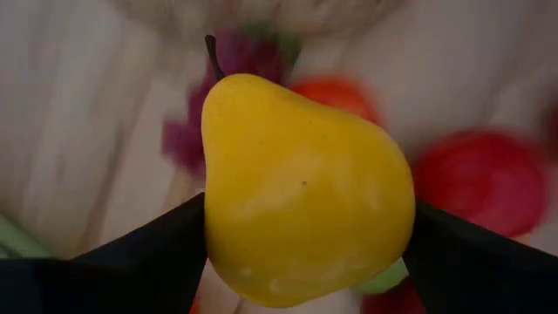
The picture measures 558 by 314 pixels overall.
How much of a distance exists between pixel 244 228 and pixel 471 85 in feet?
0.813

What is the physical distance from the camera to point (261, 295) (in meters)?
0.081

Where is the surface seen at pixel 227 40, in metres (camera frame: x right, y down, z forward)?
(-0.041, -0.091, 0.215)

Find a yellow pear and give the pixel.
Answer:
(302, 187)

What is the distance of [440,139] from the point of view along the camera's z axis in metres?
0.243

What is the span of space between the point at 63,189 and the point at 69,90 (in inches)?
3.25

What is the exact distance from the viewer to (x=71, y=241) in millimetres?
242

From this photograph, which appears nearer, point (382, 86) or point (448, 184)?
point (448, 184)

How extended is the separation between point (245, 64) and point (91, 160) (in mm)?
151

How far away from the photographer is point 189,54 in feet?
0.731

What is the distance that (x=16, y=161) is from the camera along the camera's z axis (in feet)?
0.752

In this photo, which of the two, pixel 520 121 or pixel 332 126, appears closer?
pixel 332 126

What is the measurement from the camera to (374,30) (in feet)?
0.740

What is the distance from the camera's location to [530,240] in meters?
0.262

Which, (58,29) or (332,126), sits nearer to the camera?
(332,126)

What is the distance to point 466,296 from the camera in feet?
0.226

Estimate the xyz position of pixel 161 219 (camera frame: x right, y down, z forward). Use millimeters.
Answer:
(-34, 17, 79)

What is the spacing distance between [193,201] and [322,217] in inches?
1.82
